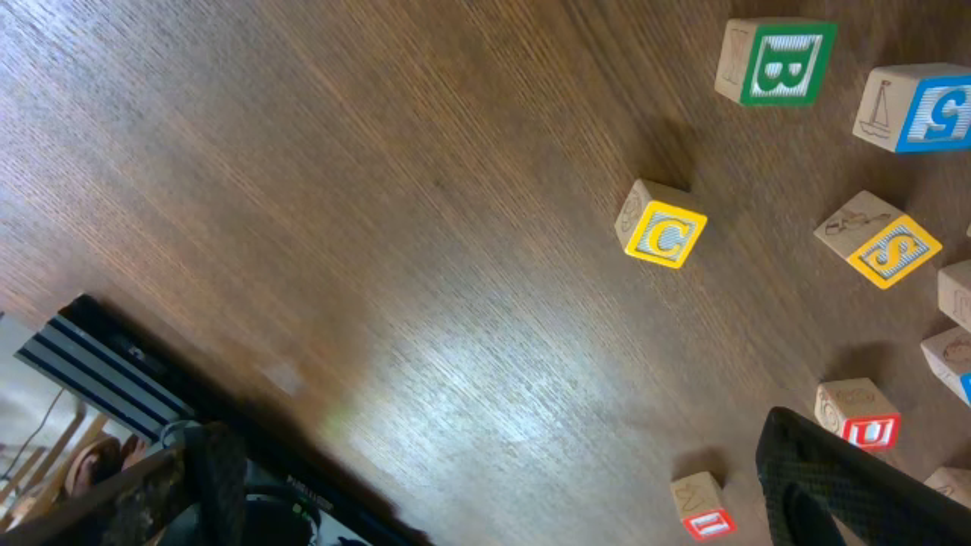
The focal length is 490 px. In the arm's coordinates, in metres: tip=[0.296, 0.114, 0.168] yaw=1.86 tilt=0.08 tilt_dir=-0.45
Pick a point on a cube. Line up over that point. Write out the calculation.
Cube: pixel (915, 103)
Going straight down, the gripper lands at: (505, 168)
Error right in the picture ≈ 0.164 m
Error up in the picture ≈ 0.041 m
Picture right, in the arm's axes = (cos(yaw), sin(yaw)) = (cos(1.86), sin(1.86)) = (-0.285, 0.958)
Picture up, in the arm's axes = (-sin(yaw), cos(yaw)) = (-0.958, -0.285)
Move = error right · picture right + error up · picture up = 0.164 · (-0.285, 0.958) + 0.041 · (-0.958, -0.285) = (-0.086, 0.145) m
Target = tip + move = (0.296, 0.114) + (-0.086, 0.145) = (0.210, 0.259) m
Distance to move = √((-0.086)² + 0.145²) = 0.169 m
Lined up to begin with (within 0.02 m)? 0.169 ≥ 0.02, so no
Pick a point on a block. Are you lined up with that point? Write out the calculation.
Block: pixel (871, 234)
Going straight down, the gripper lands at: (505, 168)
Error right in the picture ≈ 0.172 m
Error up in the picture ≈ -0.018 m
Picture right, in the arm's axes = (cos(yaw), sin(yaw)) = (cos(1.86), sin(1.86)) = (-0.285, 0.958)
Picture up, in the arm's axes = (-sin(yaw), cos(yaw)) = (-0.958, -0.285)
Move = error right · picture right + error up · picture up = 0.172 · (-0.285, 0.958) + (-0.018) · (-0.958, -0.285) = (-0.032, 0.170) m
Target = tip + move = (0.296, 0.114) + (-0.032, 0.170) = (0.264, 0.284) m
Distance to move = √((-0.032)² + 0.170²) = 0.173 m
Lined up (within 0.02 m)? 0.173 ≥ 0.02, so no
